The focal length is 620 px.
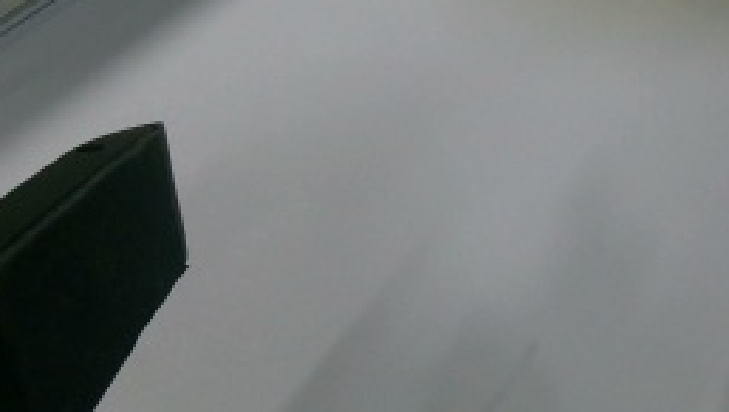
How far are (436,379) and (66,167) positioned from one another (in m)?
0.084

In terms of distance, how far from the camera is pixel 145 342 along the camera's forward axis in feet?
0.485

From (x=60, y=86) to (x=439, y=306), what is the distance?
13.6 centimetres

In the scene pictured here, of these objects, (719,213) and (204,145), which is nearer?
(719,213)

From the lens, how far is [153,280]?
93mm

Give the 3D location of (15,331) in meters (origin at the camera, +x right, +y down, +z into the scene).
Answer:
(-0.036, 0.013, 0.069)

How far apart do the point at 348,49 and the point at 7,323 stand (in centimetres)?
13.7

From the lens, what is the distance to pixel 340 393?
0.135 meters

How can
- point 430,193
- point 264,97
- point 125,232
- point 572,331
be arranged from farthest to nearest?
1. point 264,97
2. point 430,193
3. point 572,331
4. point 125,232

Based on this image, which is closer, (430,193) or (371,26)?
(430,193)

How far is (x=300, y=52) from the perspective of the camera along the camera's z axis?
0.189 metres

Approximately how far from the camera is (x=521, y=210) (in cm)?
15.0

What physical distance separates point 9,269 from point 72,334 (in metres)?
0.013

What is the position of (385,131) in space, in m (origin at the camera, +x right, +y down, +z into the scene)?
(0.006, -0.021, 0.169)

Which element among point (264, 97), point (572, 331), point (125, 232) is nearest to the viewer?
point (125, 232)

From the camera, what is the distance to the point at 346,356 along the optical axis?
139 mm

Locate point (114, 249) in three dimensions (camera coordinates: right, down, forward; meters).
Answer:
(-0.032, 0.006, 0.084)

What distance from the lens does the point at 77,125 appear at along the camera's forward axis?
0.185 m

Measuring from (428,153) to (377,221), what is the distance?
0.024 m

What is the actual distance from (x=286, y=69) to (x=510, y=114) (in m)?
0.068

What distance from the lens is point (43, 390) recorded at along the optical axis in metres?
0.073

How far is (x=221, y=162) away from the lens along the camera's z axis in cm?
17.1
